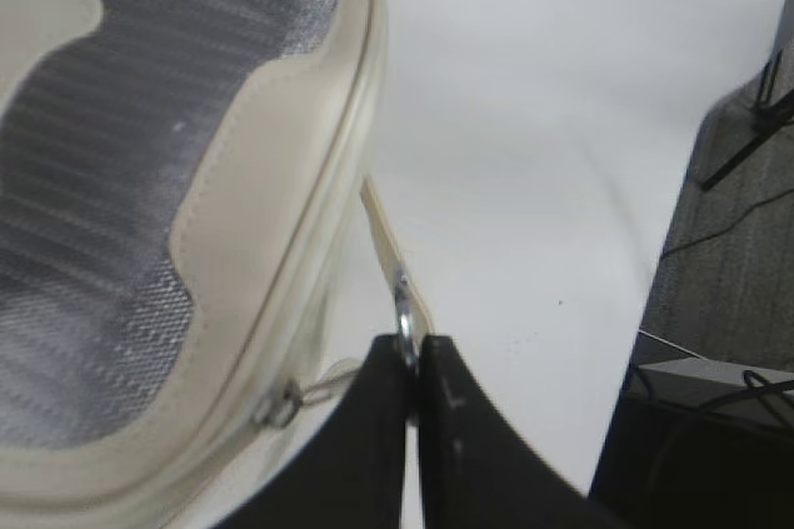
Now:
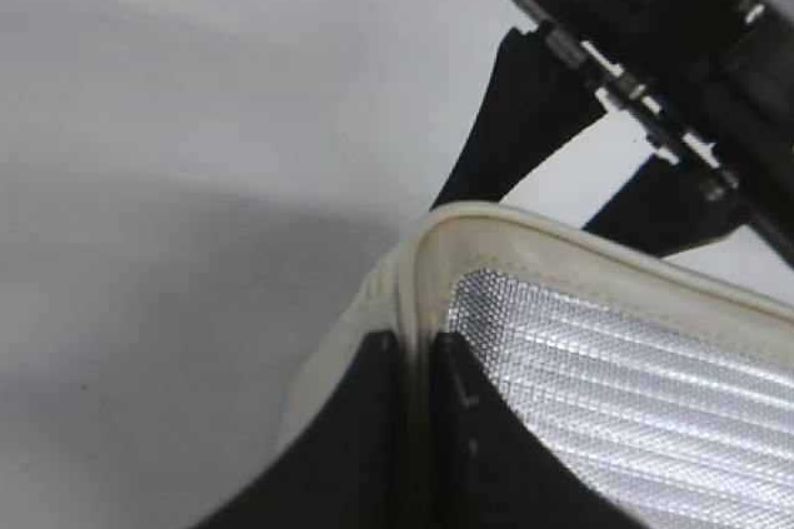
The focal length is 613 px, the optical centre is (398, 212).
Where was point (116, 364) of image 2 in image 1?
out of view
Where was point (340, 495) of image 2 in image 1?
on the gripper
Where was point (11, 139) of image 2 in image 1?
out of view
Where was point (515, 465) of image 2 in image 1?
on the gripper
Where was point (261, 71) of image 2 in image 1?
out of view
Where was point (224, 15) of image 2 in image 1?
out of view
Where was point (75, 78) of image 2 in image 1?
out of view
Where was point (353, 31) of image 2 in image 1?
out of view
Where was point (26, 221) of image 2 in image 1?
out of view
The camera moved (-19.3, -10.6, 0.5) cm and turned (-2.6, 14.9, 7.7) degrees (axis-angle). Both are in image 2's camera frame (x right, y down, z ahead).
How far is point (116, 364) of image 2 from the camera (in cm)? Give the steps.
Same point in image 1: out of view, so can't triangulate
Depth ≈ 22.5 cm
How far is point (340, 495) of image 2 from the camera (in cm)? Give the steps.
Same point in image 1: it moves with the camera, so can't triangulate
Depth ≈ 6.8 cm
